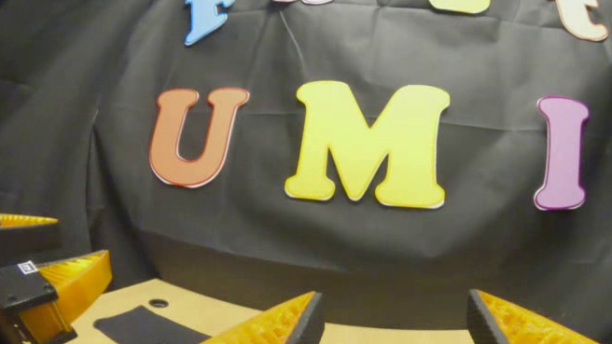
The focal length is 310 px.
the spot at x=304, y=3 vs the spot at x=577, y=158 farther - The spot at x=304, y=3.
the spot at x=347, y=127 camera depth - 0.659 m.
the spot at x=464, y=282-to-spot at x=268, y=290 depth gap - 0.141 m.
